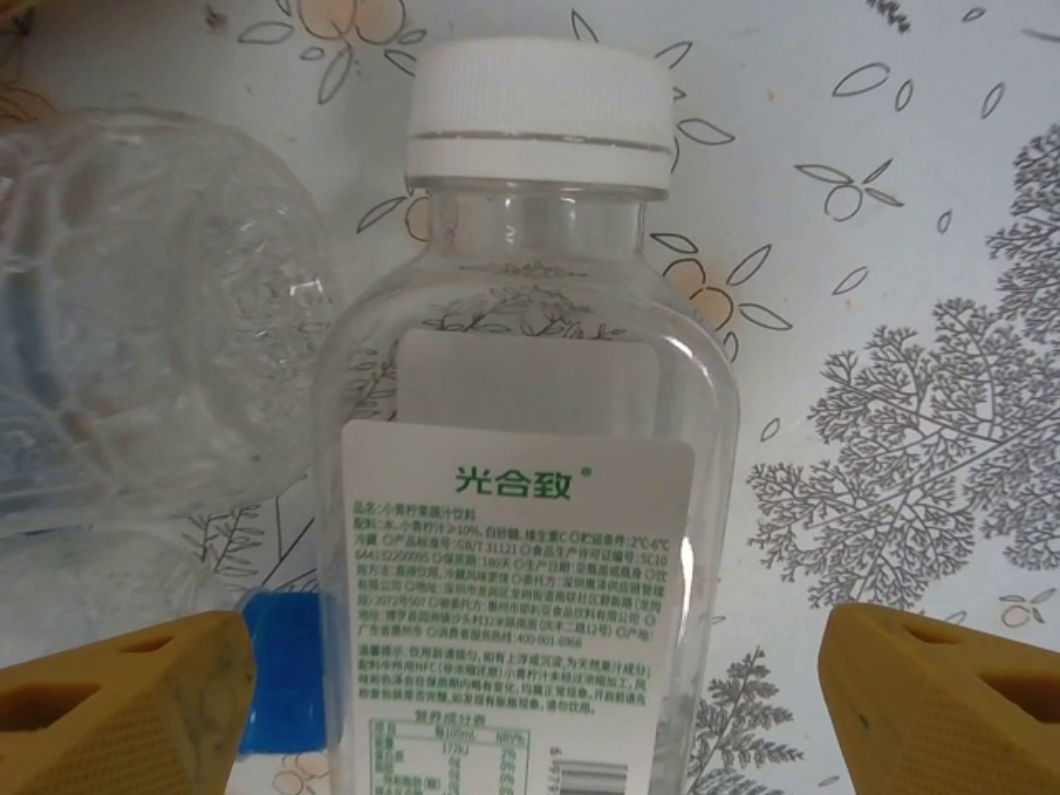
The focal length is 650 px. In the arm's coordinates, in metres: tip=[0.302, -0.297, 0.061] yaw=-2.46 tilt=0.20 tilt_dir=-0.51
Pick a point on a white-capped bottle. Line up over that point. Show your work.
White-capped bottle: pixel (527, 406)
Spot straight below the gripper: (541, 599)
Error right in the image ≈ -0.001 m
Error up in the image ≈ 0.032 m
Image right, in the arm's axes = (cos(yaw), sin(yaw)) = (cos(-2.46), sin(-2.46)) = (-0.777, -0.630)
Image up, in the arm's axes = (-sin(yaw), cos(yaw)) = (0.630, -0.777)
Move = error right × image right + error up × image up = -0.001 × (-0.777, -0.630) + 0.032 × (0.630, -0.777) = (0.021, -0.024) m
Target = tip + move = (0.302, -0.297) + (0.021, -0.024) = (0.323, -0.321) m
Length of the move = √(0.021² + (-0.024)²) = 0.032 m
Lined up before the move (within 0.02 m)? 0.032 ≥ 0.02, so no
